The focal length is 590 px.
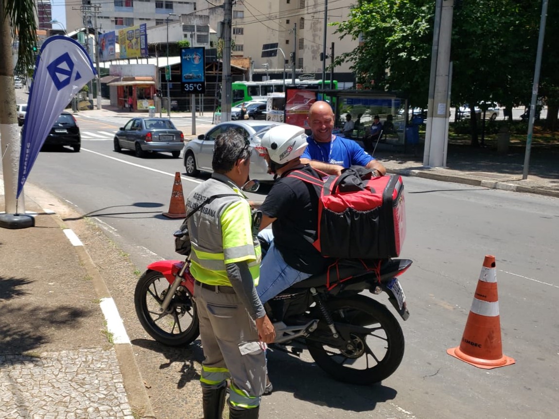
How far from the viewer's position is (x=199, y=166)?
602 inches

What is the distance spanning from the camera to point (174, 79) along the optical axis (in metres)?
62.0

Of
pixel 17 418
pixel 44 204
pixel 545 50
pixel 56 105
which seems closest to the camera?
pixel 17 418

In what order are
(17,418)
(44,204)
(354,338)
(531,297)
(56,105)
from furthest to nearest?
(44,204)
(56,105)
(531,297)
(354,338)
(17,418)

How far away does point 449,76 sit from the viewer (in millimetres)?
17250

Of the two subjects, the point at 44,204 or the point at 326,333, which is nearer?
the point at 326,333

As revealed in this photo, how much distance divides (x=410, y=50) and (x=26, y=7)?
623 inches

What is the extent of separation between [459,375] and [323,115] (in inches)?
93.8

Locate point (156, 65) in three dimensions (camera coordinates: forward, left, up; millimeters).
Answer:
(61438, 12916, 15056)

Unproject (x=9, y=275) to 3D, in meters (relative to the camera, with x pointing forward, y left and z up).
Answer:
(6.13, 2.82, -0.69)

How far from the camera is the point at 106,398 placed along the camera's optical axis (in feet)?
12.1

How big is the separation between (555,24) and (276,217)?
19115 millimetres

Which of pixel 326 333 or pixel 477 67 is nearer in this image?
pixel 326 333

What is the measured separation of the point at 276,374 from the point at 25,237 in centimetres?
491

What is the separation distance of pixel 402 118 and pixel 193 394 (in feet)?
65.3

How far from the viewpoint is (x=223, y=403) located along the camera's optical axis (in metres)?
3.42

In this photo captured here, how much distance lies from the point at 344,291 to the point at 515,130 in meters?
30.4

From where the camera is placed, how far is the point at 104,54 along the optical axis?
250ft

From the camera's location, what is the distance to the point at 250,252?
2918 mm

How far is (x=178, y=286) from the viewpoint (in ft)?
14.4

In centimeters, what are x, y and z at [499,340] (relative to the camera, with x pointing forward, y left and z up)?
(463, -174, -104)

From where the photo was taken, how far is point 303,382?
4.30 meters

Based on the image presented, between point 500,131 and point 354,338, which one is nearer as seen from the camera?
point 354,338
